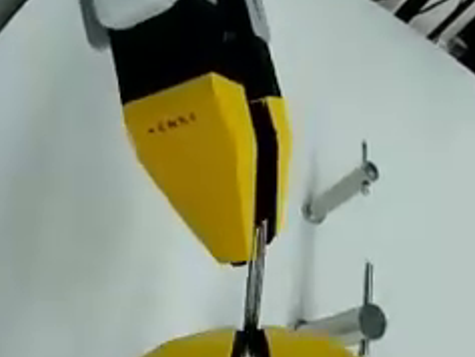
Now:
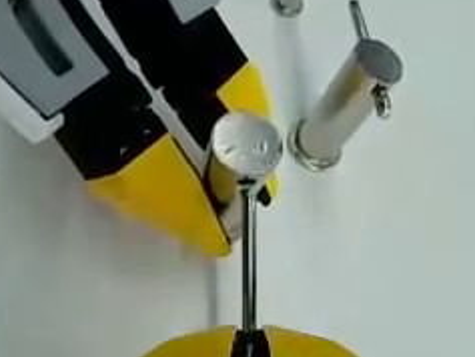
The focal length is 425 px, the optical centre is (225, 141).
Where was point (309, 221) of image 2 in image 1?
out of view
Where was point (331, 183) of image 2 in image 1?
out of view
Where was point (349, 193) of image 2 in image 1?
out of view
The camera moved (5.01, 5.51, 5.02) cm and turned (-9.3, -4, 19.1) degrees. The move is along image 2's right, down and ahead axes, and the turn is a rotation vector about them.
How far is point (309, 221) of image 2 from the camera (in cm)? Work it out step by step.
In image 1: out of view, so can't triangulate
Estimated depth ~ 17.2 cm
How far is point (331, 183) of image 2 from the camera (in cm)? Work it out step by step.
In image 1: out of view, so can't triangulate
Estimated depth ~ 18.3 cm
